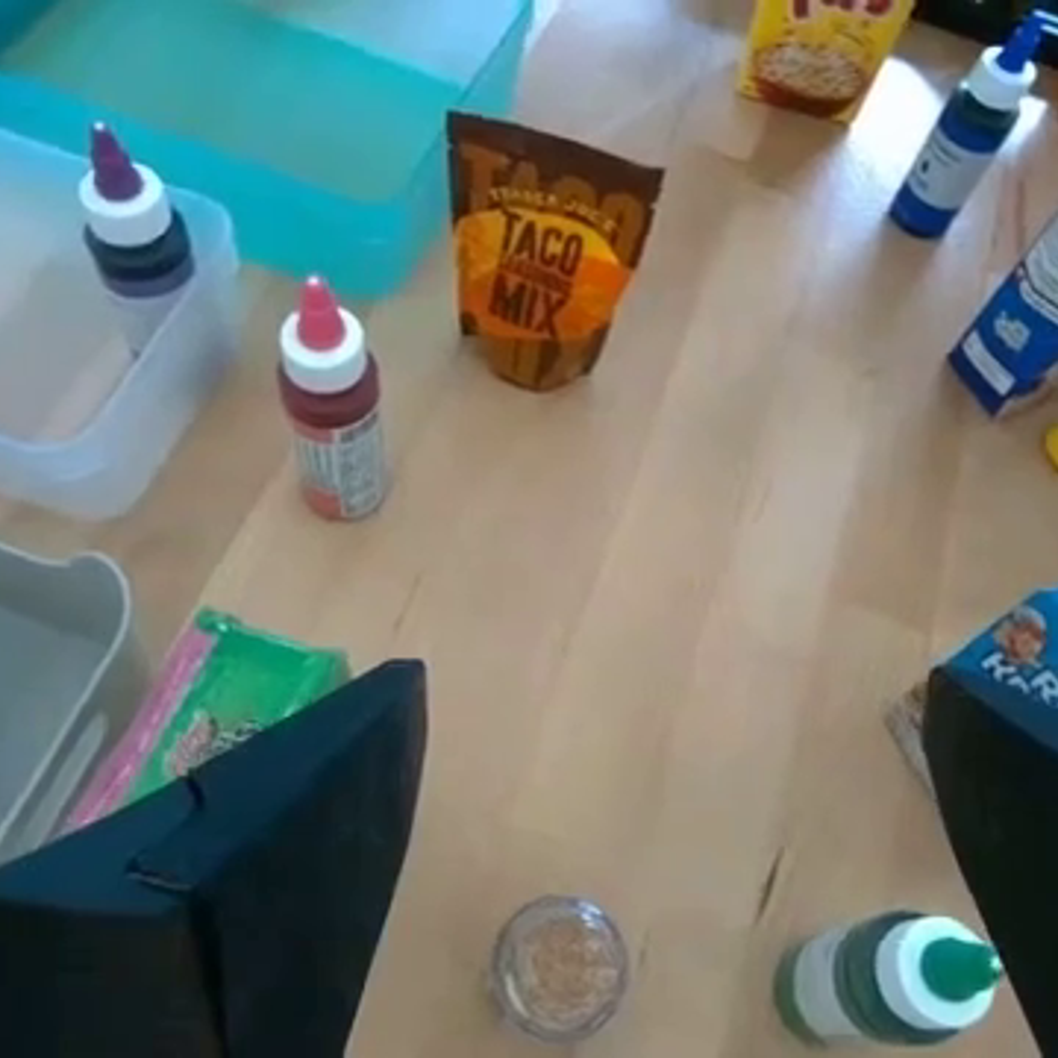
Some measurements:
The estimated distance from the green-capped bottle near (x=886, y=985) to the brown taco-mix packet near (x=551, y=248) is 27.8 cm.
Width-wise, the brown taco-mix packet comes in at 7.3 cm.
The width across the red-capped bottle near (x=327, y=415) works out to 3.3 cm.
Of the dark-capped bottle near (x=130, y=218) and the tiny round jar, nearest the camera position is the tiny round jar.
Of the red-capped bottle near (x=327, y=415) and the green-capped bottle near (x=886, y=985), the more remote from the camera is the red-capped bottle.
